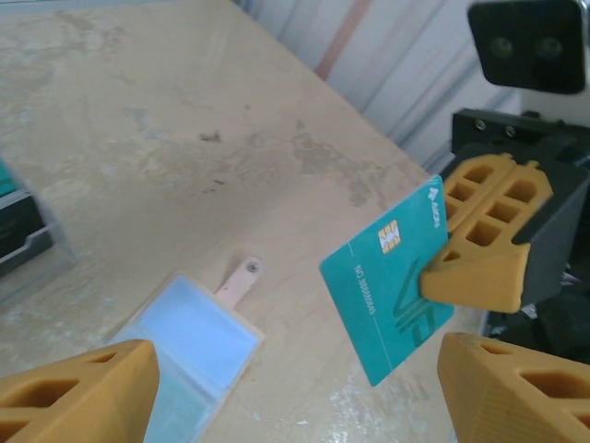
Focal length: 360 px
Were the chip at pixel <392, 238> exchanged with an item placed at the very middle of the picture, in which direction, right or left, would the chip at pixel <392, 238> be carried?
Left.

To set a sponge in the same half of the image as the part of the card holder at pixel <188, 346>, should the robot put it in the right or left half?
Left.

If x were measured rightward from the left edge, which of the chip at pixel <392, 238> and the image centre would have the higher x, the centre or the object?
The object.

